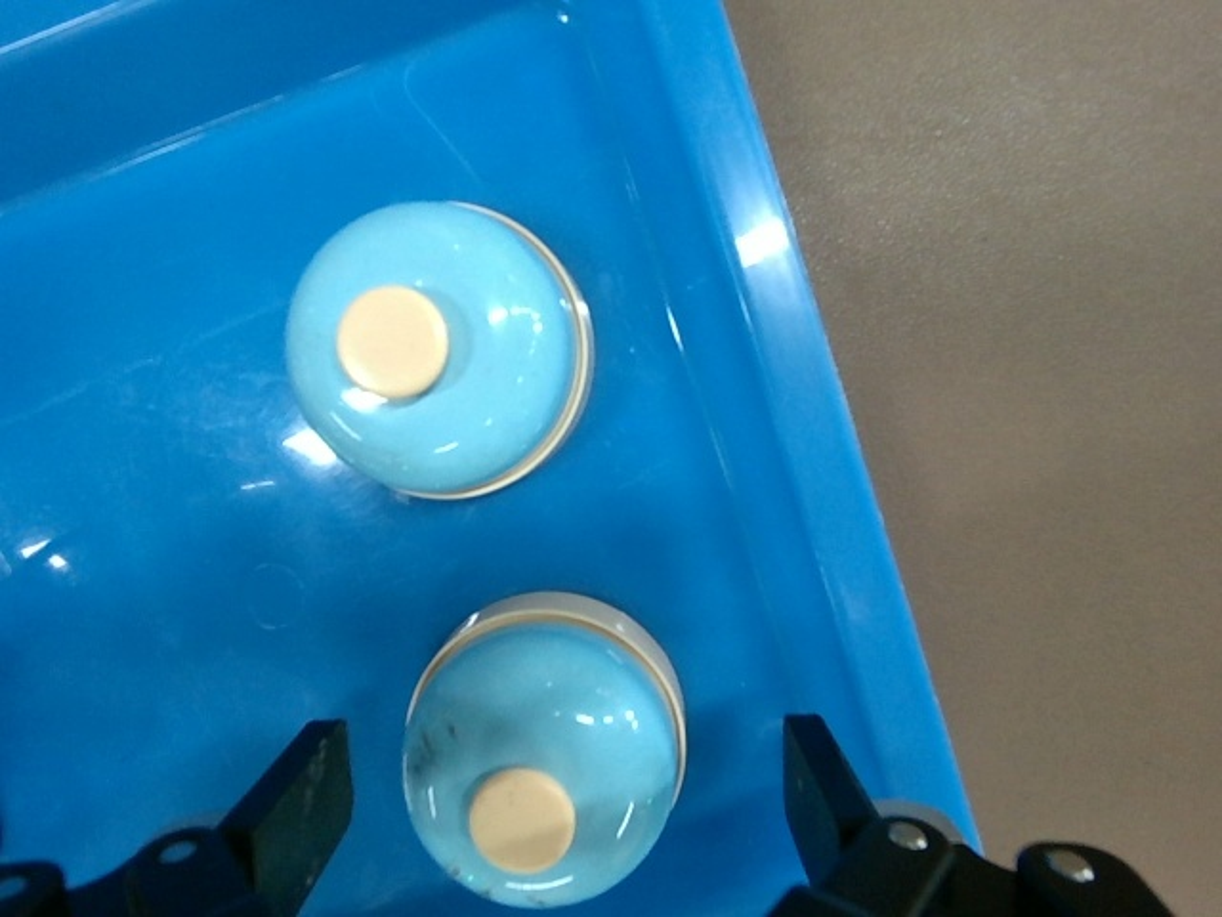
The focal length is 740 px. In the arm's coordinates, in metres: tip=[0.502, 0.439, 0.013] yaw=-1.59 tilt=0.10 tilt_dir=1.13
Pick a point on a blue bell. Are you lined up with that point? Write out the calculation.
Blue bell: pixel (543, 747)
Going straight down, the gripper lands at: (566, 730)
Gap right in the picture ≈ 0.000 m
Gap up in the picture ≈ 0.009 m (measured in the arm's xy plane; from this camera angle, the point appears below the landing spot)
Picture right, in the arm's axes = (cos(yaw), sin(yaw)) = (cos(-1.59), sin(-1.59)) = (-0.019, -1.000)
Picture up, in the arm's axes = (-sin(yaw), cos(yaw)) = (1.000, -0.019)
Move = gap right * picture right + gap up * picture up = 0.000 * (-0.019, -1.000) + 0.009 * (1.000, -0.019) = (0.009, 0.000) m
Target = tip + move = (0.502, 0.439) + (0.009, 0.000) = (0.511, 0.439) m
Distance to move = sqrt(0.009^2 + 0.000^2) = 0.009 m
Lined up (within 0.02 m)? 0.009 < 0.02, so yes
